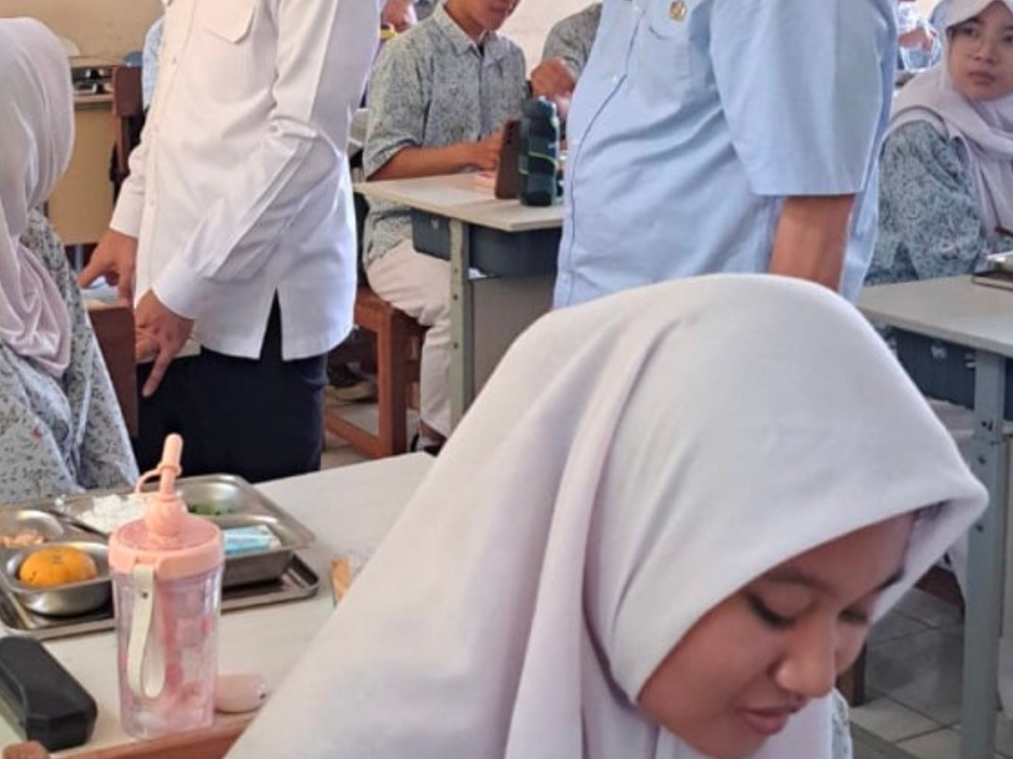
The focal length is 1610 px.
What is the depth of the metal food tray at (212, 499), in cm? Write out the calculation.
Endpoints: (76, 495), (279, 578)
True size: about 23.7 cm
Apparent size = sqrt((279 - 76)^2 + (578 - 495)^2) = 219 px
Depth = focal length * true size / apparent size = 1610 * 23.7 / 219 = 174.2 cm
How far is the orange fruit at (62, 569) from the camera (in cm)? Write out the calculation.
Endpoints: (15, 574), (94, 558)
True size: about 7.9 cm
Apparent size = sqrt((94 - 15)^2 + (574 - 558)^2) = 81 px
Depth = focal length * true size / apparent size = 1610 * 7.9 / 81 = 157.0 cm
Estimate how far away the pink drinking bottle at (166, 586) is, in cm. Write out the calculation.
Endpoints: (170, 434), (170, 734)
True size: about 24.3 cm
Apparent size = 734 - 434 = 300 px
Depth = focal length * true size / apparent size = 1610 * 24.3 / 300 = 130.4 cm
